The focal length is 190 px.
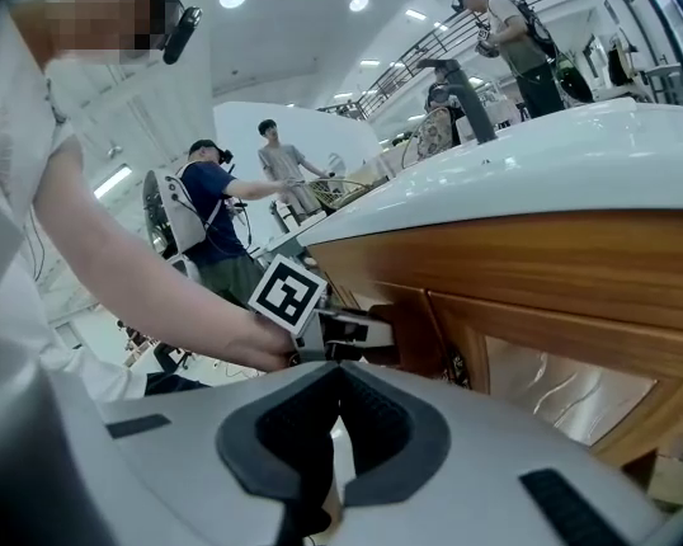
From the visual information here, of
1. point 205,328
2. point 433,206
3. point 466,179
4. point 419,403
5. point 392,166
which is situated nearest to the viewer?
point 419,403

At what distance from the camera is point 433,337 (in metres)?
0.218

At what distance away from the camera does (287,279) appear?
194 millimetres

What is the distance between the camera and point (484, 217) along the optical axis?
3.60 inches

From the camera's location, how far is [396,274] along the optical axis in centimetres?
20.4

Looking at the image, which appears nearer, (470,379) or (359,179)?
(470,379)

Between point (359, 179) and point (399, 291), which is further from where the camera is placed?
point (359, 179)

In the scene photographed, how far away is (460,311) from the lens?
0.515ft

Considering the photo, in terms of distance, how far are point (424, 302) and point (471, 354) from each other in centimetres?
8.5

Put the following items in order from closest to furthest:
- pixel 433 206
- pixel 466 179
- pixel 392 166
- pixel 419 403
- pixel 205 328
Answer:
pixel 419 403
pixel 466 179
pixel 433 206
pixel 205 328
pixel 392 166

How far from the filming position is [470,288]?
133 millimetres

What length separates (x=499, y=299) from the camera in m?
0.115

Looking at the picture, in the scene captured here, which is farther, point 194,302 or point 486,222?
point 194,302

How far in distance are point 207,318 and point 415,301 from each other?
0.232 meters

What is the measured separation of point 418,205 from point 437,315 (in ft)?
0.414

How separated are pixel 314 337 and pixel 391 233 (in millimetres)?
127

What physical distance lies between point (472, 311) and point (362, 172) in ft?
4.968

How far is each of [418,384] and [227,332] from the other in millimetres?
193

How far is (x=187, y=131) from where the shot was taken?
1941mm

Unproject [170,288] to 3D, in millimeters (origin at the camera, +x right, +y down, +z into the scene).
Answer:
(-191, 18, 173)

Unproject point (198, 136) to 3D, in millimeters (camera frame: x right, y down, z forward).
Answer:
(-2178, -2077, 2154)

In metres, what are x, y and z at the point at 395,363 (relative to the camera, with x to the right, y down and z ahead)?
(0.069, 0.117, 0.228)

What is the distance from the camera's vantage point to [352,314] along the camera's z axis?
217 mm
